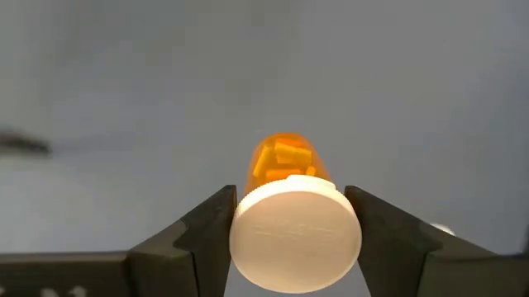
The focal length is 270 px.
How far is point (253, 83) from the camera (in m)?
0.257
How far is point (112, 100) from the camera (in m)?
0.263
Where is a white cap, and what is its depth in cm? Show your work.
Location: (295, 227)
Edge pixels: (230, 233), (360, 233)
Size in pixels = 360 - 230 = 130 px
Physical size: about 4.2 cm
Distance = focal length * physical size / size in pixels = 270 * 4.2 / 130 = 8.7 cm
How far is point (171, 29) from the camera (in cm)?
26.6
